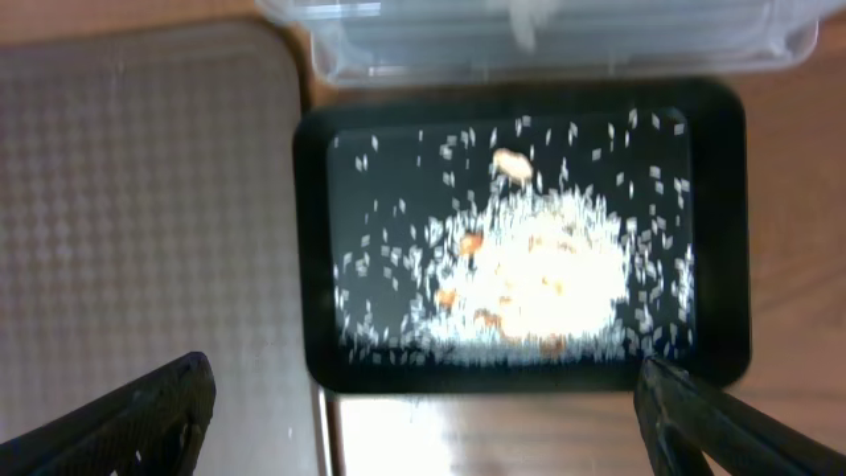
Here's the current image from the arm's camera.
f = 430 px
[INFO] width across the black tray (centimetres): 27
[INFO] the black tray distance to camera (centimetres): 27
